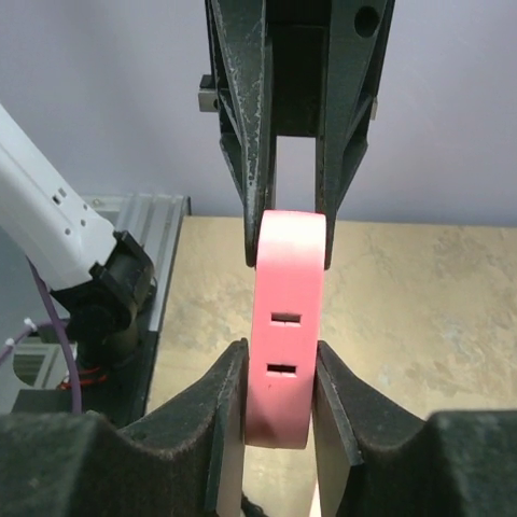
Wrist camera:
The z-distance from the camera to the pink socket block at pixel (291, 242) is 5 in.
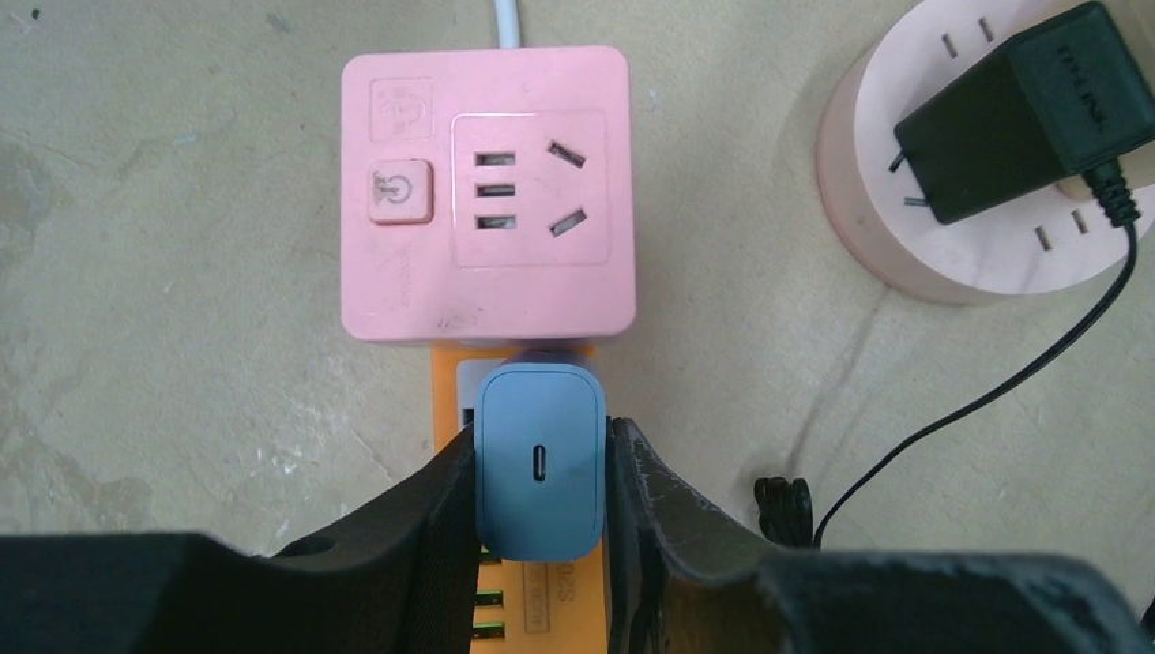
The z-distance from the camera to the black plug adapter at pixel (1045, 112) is 5 in.
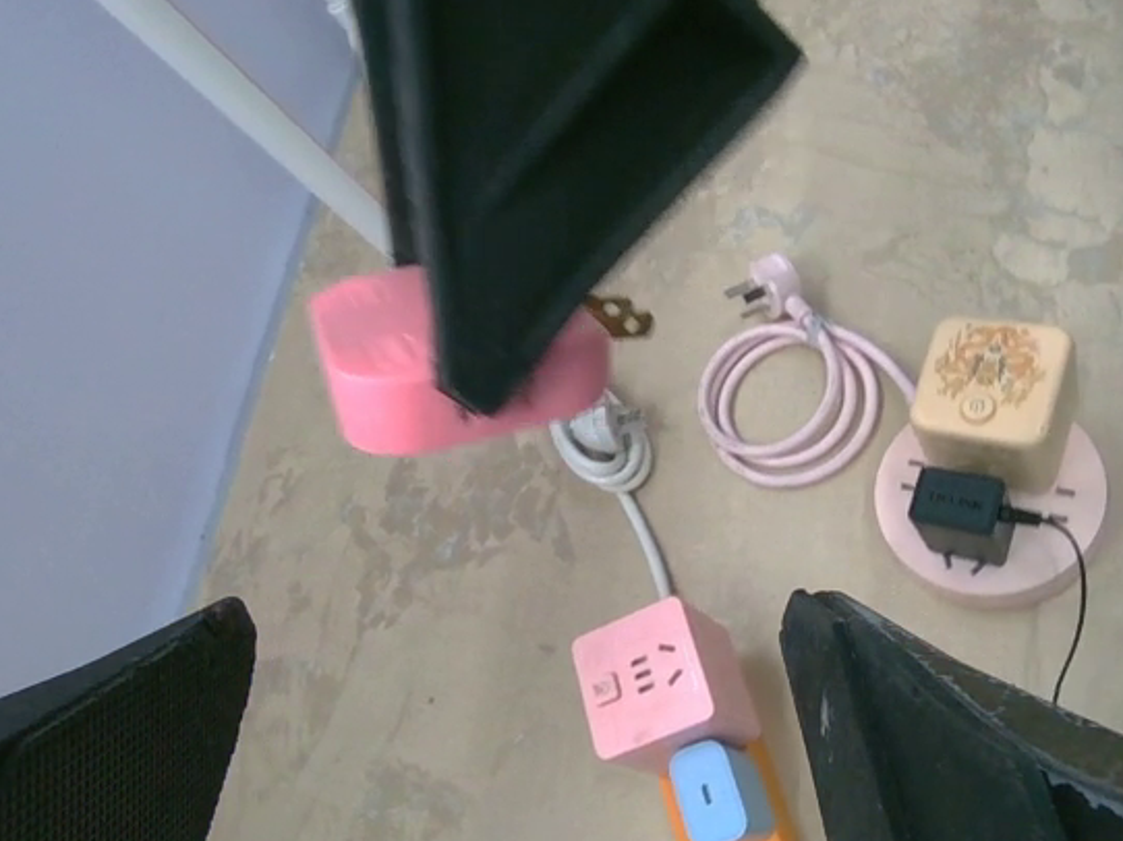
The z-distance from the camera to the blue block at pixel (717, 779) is 15 in.
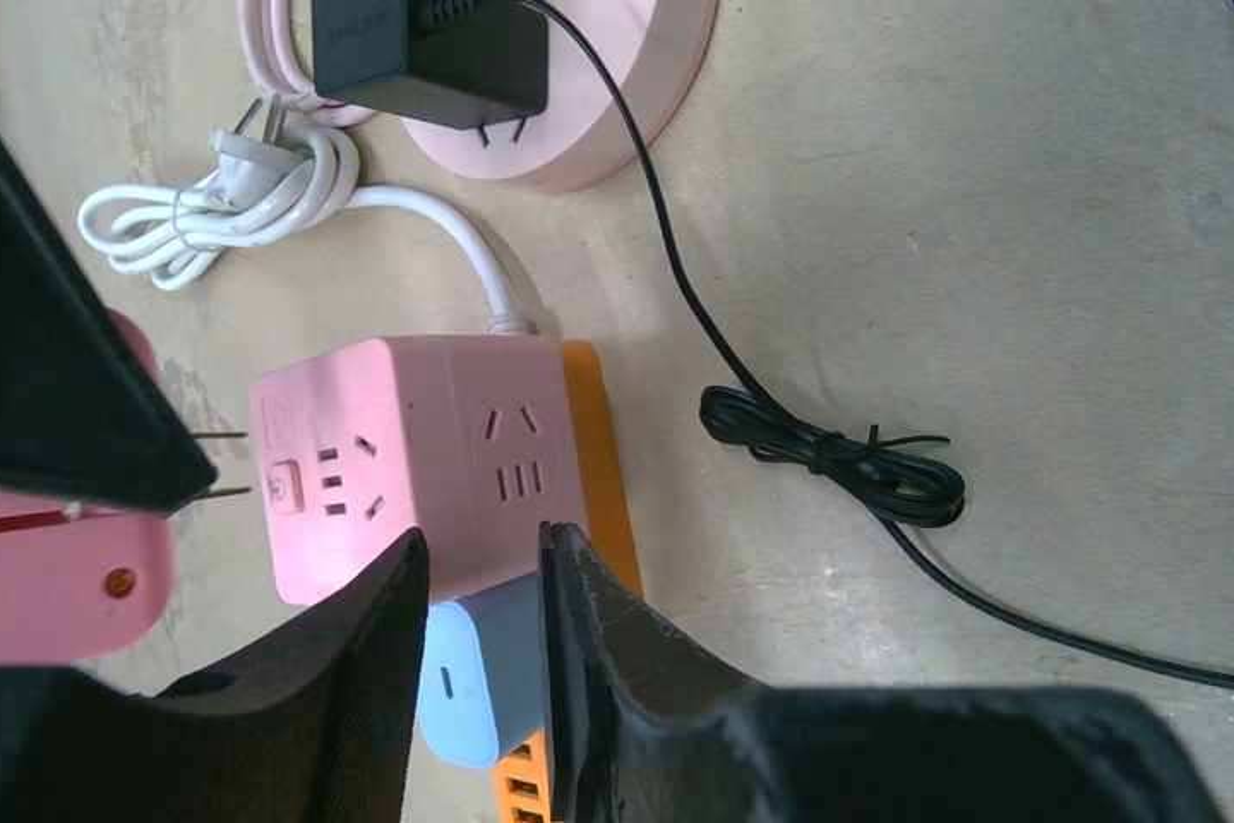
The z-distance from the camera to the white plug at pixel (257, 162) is 11 in.
